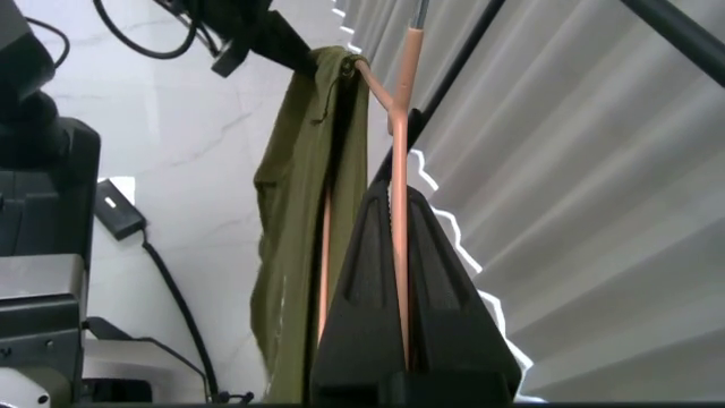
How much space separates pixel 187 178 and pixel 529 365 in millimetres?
1429

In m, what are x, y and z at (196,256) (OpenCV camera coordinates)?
(-0.535, 0.177, 1.190)

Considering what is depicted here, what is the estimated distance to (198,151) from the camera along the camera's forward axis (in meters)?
1.448

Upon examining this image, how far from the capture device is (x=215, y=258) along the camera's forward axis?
1.209m

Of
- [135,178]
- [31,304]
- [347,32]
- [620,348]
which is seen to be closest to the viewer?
[31,304]

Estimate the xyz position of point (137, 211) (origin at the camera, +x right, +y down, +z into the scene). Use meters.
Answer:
(-0.709, 0.029, 1.157)

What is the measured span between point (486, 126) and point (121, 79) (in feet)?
4.925

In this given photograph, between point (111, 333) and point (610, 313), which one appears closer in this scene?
point (111, 333)

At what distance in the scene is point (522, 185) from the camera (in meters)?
1.302

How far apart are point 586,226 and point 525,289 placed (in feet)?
1.111

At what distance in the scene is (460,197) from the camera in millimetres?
1578

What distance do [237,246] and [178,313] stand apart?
0.286 metres

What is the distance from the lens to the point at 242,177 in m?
1.445

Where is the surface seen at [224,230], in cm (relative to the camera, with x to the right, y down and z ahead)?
(-47.6, 9.9, 128.1)

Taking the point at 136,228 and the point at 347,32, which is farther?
the point at 347,32

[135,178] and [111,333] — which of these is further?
[135,178]

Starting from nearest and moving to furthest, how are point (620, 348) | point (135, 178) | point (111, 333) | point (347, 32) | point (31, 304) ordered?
1. point (31, 304)
2. point (111, 333)
3. point (620, 348)
4. point (135, 178)
5. point (347, 32)

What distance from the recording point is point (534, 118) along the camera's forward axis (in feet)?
4.086

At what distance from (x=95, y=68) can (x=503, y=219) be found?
5.793ft

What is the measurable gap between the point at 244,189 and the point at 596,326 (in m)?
1.272

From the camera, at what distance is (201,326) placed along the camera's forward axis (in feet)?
3.509

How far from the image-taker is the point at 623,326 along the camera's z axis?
102.2 centimetres

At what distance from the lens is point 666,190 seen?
91.4 cm
